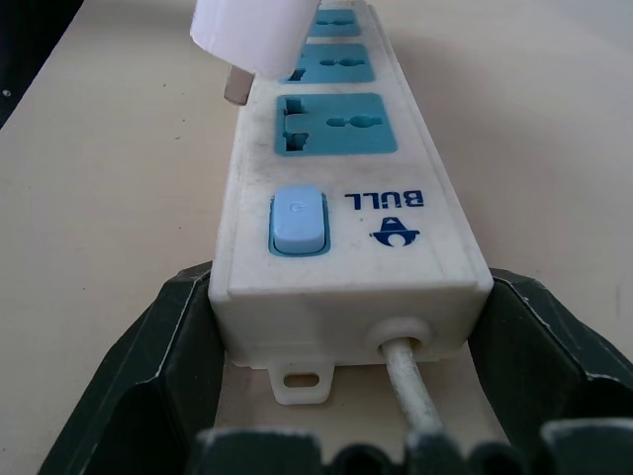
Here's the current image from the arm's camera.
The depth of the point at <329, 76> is 12.5 cm.
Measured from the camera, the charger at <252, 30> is 6.8 cm away.
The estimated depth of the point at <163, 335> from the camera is 6.3 cm.
